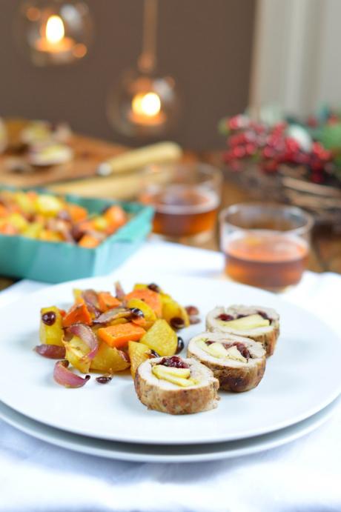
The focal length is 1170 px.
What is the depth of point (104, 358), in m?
0.865
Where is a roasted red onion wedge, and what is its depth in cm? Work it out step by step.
Pixel: (67, 376)
Edges: (54, 368), (83, 384)
Size in the image = √((83 - 54)² + (384 - 368)²) = 33 px
Real size ≈ 2.4 cm
Depth = focal length · real size / size in the image = 1170 · 2.4 / 33 = 85.1 cm
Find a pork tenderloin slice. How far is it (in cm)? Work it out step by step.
Pixel: (176, 393)
Edges: (135, 385), (217, 394)
Size in the image = √((217 - 135)² + (394 - 385)²) = 82 px
Real size ≈ 5.7 cm
Depth = focal length · real size / size in the image = 1170 · 5.7 / 82 = 81.3 cm
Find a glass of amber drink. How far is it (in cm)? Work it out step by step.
Pixel: (265, 244)
Edges: (220, 227), (307, 259)
Size in the image = √((307 - 220)² + (259 - 227)²) = 93 px
Real size ≈ 8.8 cm
Depth = focal length · real size / size in the image = 1170 · 8.8 / 93 = 110.7 cm
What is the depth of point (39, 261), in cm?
108.3
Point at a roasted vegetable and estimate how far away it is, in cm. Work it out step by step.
Pixel: (121, 334)
Edges: (99, 336), (144, 331)
Size in the image = √((144 - 99)² + (336 - 331)²) = 45 px
Real size ≈ 3.4 cm
Depth = focal length · real size / size in the image = 1170 · 3.4 / 45 = 88.4 cm
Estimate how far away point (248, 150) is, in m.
1.326
